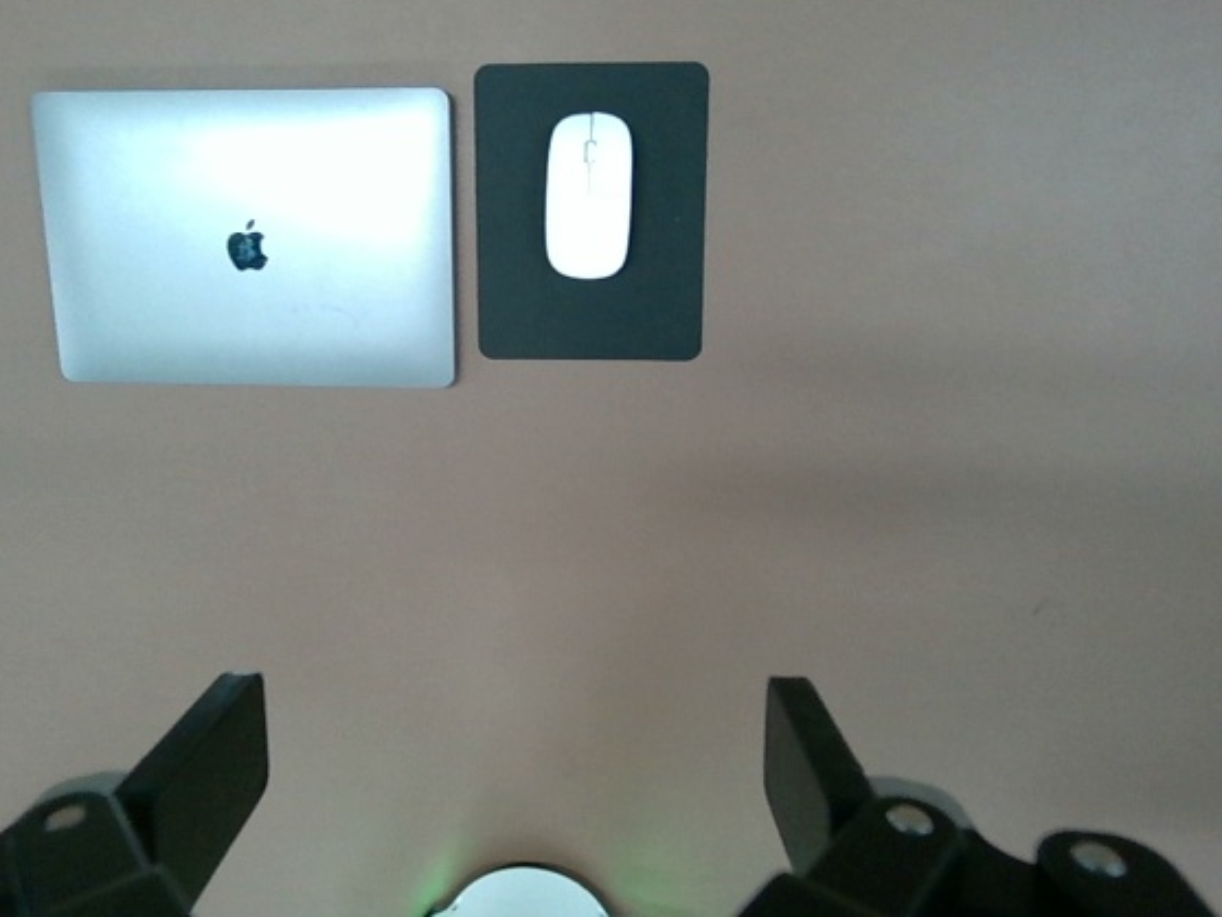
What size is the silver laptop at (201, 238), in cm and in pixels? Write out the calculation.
Physical span ≈ 30.4 cm
Endpoints: (46, 240), (451, 236)
Span in the image = √((451 − 46)² + (240 − 236)²) = 405 px
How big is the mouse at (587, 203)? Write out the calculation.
Physical span ≈ 11.4 cm
Endpoints: (585, 279), (591, 113)
Span in the image = √((591 − 585)² + (279 − 113)²) = 166 px
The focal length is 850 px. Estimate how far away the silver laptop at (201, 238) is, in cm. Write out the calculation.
Depth = focal length × physical span ÷ span in the image = 850 × 30.4 ÷ 405 = 63.8 cm
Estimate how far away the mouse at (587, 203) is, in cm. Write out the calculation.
Depth = focal length × physical span ÷ span in the image = 850 × 11.4 ÷ 166 = 58.4 cm
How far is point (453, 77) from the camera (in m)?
0.594
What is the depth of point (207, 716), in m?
0.132
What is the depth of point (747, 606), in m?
0.664
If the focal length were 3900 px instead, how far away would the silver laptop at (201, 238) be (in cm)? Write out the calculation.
Depth = focal length × physical span ÷ span in the image = 3900 × 30.4 ÷ 405 = 292.7 cm
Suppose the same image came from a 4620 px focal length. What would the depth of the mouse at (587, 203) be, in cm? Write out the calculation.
Depth = focal length × physical span ÷ span in the image = 4620 × 11.4 ÷ 166 = 317.3 cm
